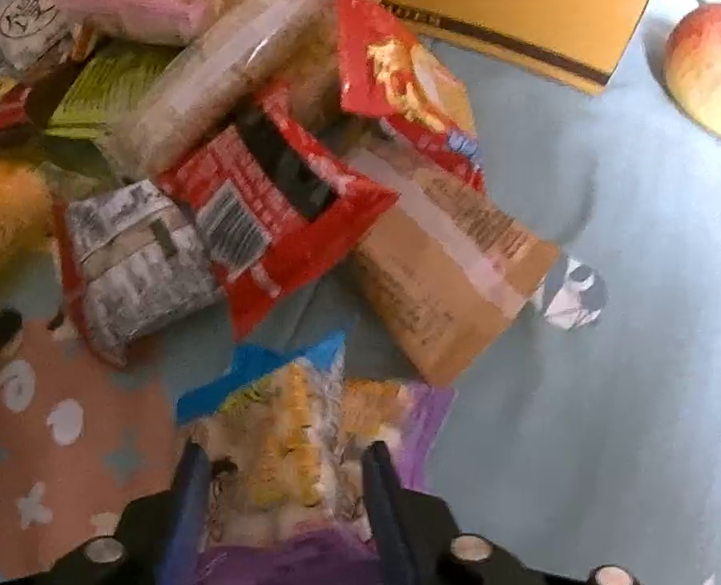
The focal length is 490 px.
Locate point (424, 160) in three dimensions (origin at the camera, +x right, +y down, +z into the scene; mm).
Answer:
(23, -46, 168)

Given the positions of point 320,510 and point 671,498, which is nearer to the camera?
point 320,510

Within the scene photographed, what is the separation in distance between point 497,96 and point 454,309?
0.128 m

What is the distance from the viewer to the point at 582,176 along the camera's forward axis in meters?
0.205

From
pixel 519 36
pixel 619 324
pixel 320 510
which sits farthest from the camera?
pixel 519 36

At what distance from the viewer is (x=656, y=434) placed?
160mm

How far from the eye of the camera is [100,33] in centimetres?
18.4

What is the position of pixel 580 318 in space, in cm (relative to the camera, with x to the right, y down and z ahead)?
(8.6, 0.9, 17.8)

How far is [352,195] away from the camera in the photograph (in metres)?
0.134

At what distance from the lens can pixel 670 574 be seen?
5.38 inches

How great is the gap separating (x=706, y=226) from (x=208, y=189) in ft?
0.740

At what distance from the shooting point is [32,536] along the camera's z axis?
0.134m

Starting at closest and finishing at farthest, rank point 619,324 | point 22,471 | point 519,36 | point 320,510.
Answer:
point 320,510 → point 22,471 → point 619,324 → point 519,36

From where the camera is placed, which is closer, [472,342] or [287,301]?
[472,342]

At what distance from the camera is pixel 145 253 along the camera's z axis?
5.72 inches

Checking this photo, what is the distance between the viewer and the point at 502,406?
6.44 inches

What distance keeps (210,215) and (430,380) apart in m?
0.088

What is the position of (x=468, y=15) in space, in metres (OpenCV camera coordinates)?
(0.058, -0.137, 0.214)

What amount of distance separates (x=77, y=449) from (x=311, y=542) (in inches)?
4.15

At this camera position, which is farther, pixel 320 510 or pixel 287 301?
pixel 287 301

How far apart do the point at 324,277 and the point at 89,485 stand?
11.5cm

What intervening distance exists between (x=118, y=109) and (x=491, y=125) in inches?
6.45

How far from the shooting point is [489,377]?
16.8cm
